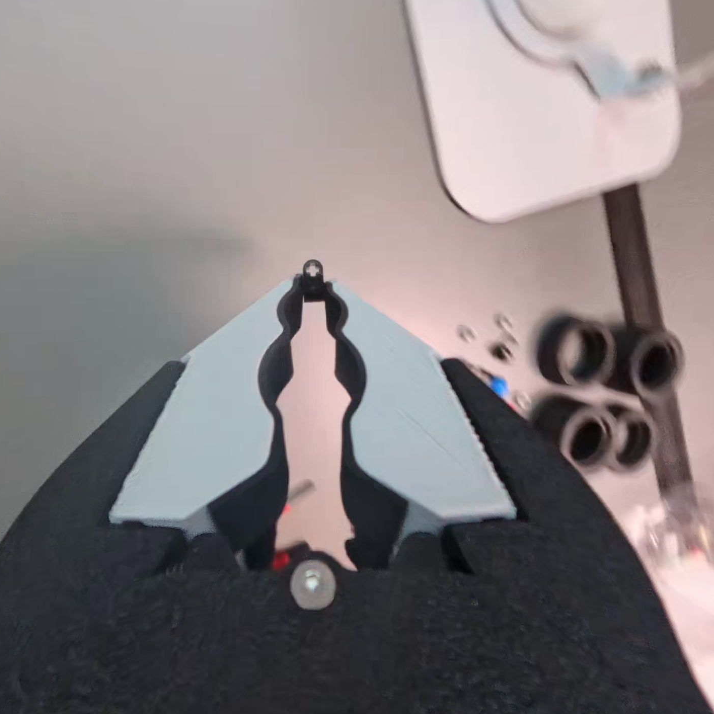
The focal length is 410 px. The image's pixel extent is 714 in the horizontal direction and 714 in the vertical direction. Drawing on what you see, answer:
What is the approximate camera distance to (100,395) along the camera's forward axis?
0.159 metres

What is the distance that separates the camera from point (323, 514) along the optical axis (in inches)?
8.23

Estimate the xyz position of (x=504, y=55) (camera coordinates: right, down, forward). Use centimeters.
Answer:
(7.3, -15.3, 20.3)

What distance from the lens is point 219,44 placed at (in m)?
0.153

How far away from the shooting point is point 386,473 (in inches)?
2.87

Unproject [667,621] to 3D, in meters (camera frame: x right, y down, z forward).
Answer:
(0.039, 0.033, 0.060)

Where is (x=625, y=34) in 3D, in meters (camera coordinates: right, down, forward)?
(0.146, -0.179, 0.227)

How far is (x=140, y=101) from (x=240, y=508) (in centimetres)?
16.3

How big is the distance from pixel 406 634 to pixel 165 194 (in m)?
0.167

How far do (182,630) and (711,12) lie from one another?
40.1 centimetres

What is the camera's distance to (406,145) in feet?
0.637

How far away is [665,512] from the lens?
0.306 meters

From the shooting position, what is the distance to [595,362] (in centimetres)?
25.4

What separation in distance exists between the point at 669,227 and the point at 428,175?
6.92 inches

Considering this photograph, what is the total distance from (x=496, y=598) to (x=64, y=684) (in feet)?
0.163

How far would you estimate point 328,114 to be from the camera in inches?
6.95

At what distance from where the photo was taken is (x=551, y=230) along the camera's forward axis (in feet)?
0.778
